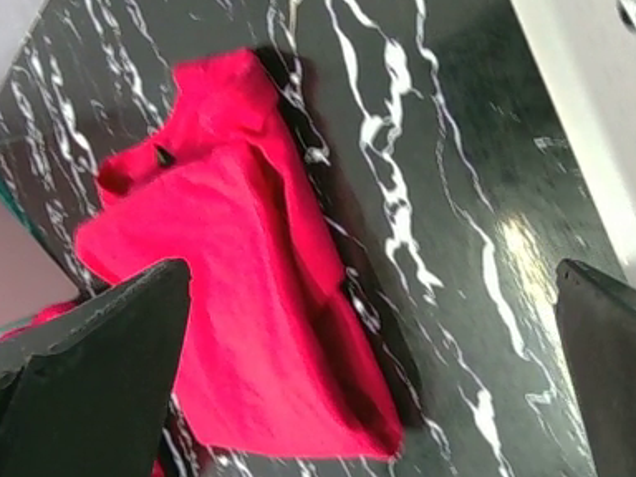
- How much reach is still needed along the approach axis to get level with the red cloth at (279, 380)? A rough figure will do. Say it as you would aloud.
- sixty-two millimetres
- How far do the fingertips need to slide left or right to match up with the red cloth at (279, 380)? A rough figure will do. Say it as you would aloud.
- forty-nine millimetres to the left
